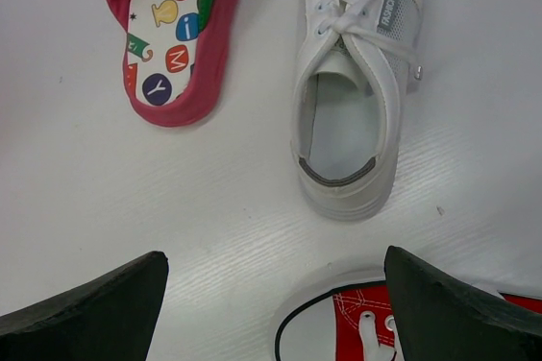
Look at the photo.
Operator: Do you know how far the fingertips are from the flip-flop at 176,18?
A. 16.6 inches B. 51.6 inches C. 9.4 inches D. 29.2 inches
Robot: C
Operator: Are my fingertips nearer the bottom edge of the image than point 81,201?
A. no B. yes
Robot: B
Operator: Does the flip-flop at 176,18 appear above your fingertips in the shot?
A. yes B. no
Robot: A
